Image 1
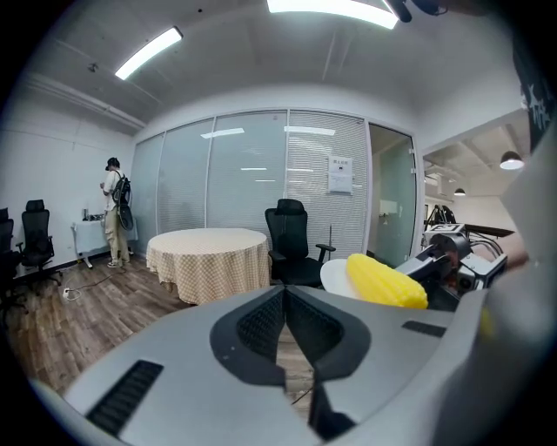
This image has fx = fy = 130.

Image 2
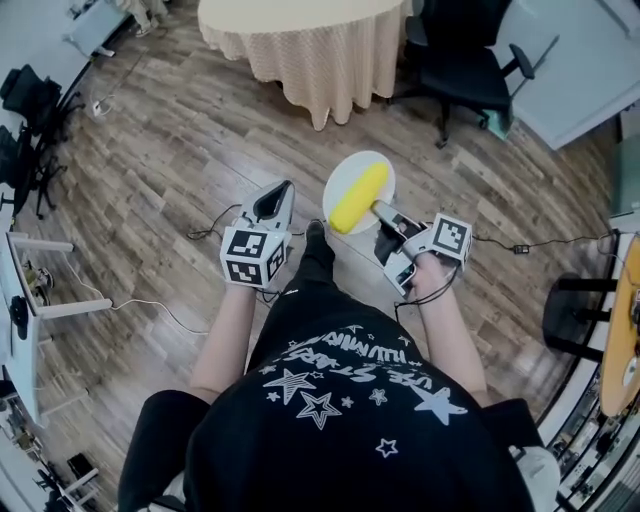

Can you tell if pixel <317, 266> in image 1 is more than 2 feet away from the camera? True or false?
True.
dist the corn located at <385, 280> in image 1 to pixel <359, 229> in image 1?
Around 6 feet.
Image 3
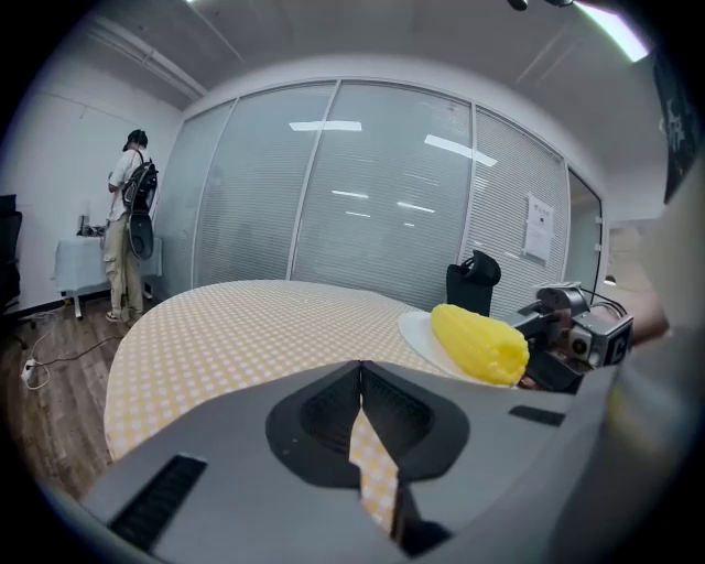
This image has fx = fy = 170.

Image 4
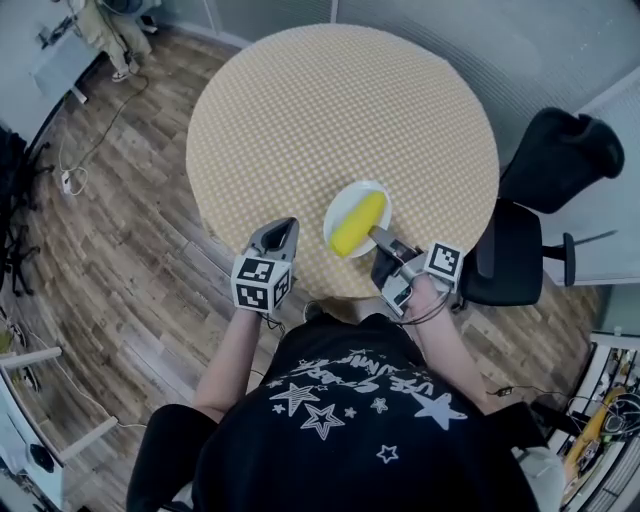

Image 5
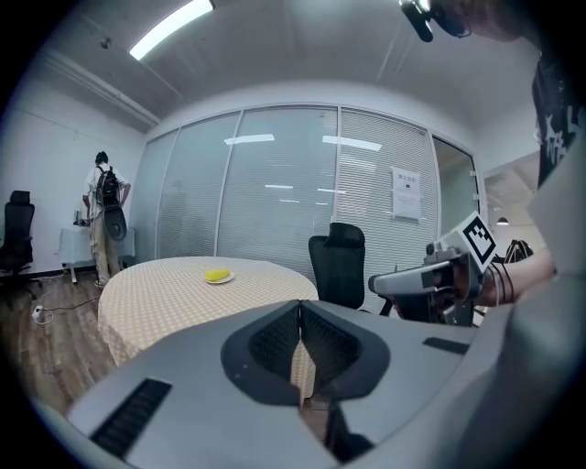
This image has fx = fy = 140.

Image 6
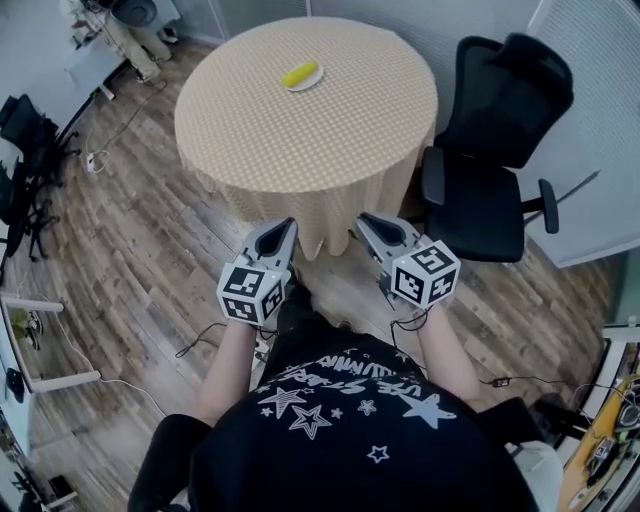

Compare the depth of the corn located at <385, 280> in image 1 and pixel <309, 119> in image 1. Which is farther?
Pixel <309, 119> in image 1.
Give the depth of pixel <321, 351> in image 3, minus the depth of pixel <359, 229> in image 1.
-4 feet.
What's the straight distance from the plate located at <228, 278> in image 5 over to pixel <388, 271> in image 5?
Around 4 feet.
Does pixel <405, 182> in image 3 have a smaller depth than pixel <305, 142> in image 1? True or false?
True.
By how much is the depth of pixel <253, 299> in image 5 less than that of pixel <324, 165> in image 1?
3 feet.
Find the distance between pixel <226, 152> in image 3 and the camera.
Around 3 feet.
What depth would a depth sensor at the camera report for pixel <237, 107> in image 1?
Around 5 feet.
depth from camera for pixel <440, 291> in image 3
Around 3 feet.
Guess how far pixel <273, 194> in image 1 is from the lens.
Around 5 feet.
